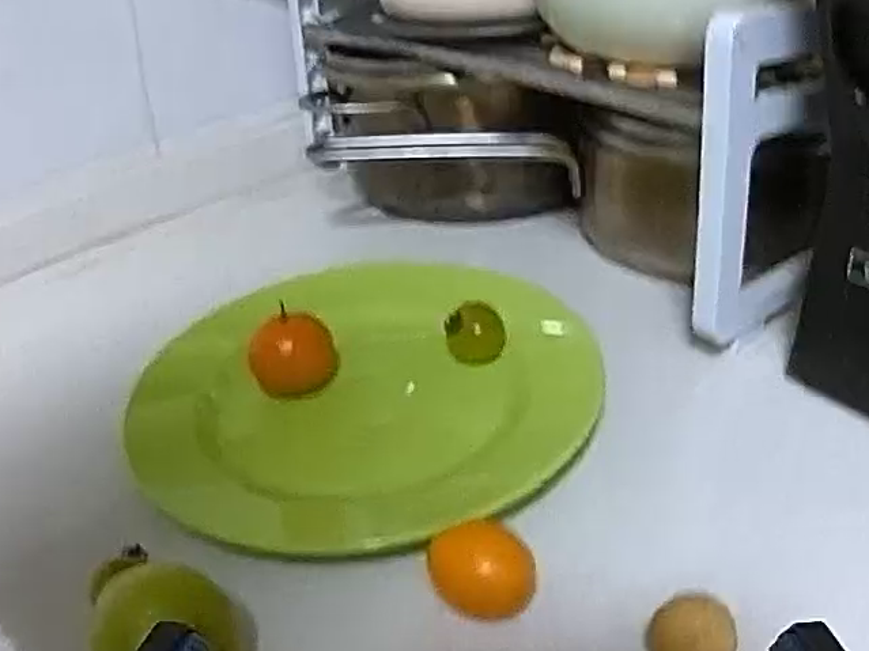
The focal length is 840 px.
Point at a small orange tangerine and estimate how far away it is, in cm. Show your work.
Pixel: (291, 349)
Edge pixels: (265, 318), (318, 392)
Span in the image = √((318 - 265)² + (392 - 318)²) = 91 px
Actual span ≈ 4.3 cm
Distance = focal length × actual span / span in the image = 840 × 4.3 / 91 = 39.7 cm
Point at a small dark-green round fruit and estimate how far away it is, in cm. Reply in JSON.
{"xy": [475, 333], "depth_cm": 39.8}
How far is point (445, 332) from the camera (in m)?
0.434
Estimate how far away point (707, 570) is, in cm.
29.9
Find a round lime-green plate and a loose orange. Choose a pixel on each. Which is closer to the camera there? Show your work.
Round lime-green plate: at (220, 449), depth ≈ 36.3 cm
Loose orange: at (482, 567), depth ≈ 27.4 cm
Compare the depths: 27.4 < 36.3
Closer to the camera: loose orange
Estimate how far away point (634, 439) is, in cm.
36.4
